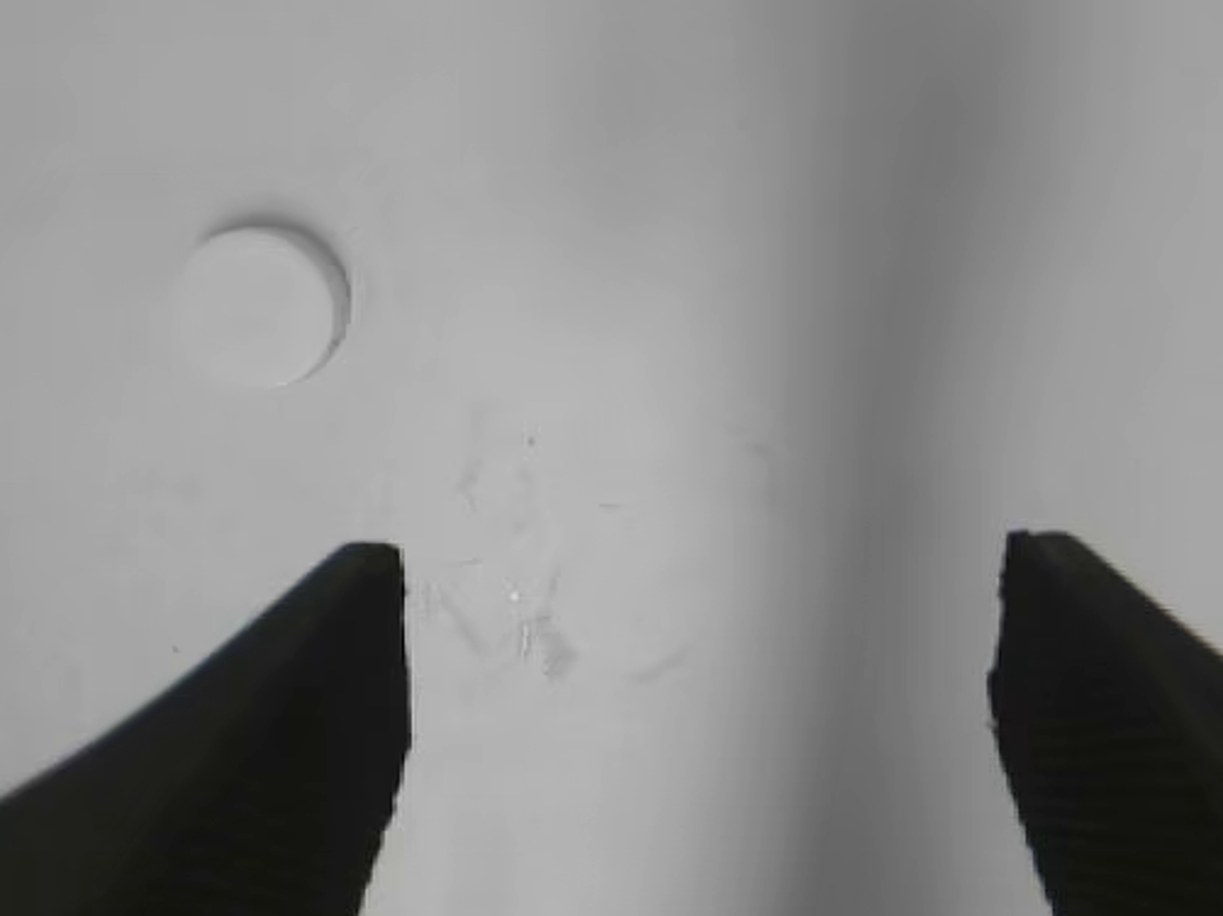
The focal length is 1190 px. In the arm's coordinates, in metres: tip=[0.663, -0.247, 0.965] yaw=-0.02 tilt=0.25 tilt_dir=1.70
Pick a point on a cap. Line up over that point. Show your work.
Cap: at (261, 305)
Going straight down, the gripper lands at: (723, 349)
Offset right in the picture ≈ -0.114 m
Offset up in the picture ≈ 0.011 m
Picture right, in the arm's axes = (cos(yaw), sin(yaw)) = (cos(-0.02), sin(-0.02)) = (1.000, -0.020)
Picture up, in the arm's axes = (-sin(yaw), cos(yaw)) = (0.020, 1.000)
Move = offset right · picture right + offset up · picture up = -0.114 · (1.000, -0.020) + 0.011 · (0.020, 1.000) = (-0.114, 0.013) m
Target = tip + move = (0.663, -0.247) + (-0.114, 0.013) = (0.549, -0.234) m
Length of the move = √((-0.114)² + 0.013²) = 0.115 m
Lined up before moving (within 0.02 m)? 0.115 ≥ 0.02, so no
